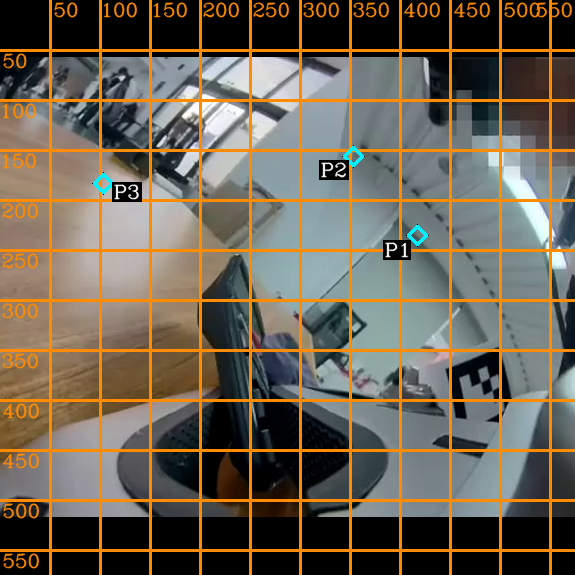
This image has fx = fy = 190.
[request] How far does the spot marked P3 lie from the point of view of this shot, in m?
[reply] Close to 0.24 metres.
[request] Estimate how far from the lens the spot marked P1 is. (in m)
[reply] About 2.79 metres.
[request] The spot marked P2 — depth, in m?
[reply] About 2.64 metres from the camera.
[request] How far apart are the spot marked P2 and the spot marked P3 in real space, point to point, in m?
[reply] Somewhere around 3.28 metres.
